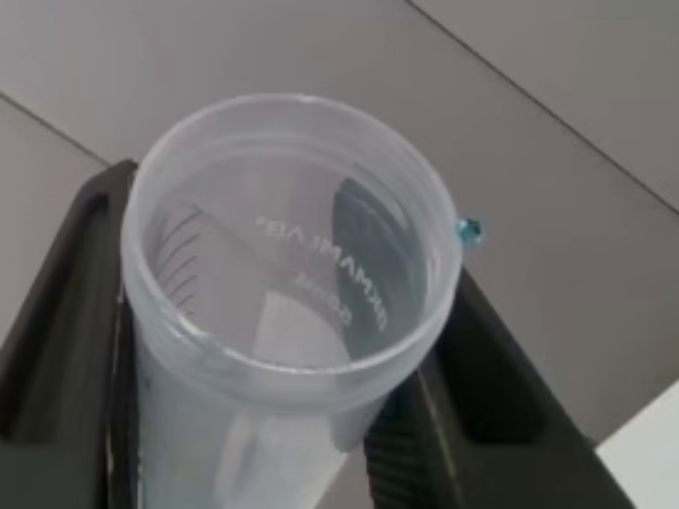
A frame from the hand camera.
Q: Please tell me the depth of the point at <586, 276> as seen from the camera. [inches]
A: About 44.3 inches from the camera.
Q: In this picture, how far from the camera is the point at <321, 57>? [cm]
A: I'd say 93.3 centimeters.
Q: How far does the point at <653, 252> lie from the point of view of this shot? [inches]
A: It's 43.8 inches away.
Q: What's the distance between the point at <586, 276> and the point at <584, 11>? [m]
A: Somewhere around 0.363 meters.
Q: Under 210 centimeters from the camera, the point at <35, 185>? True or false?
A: True.
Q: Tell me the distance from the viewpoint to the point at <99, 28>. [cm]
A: Approximately 85.6 centimeters.
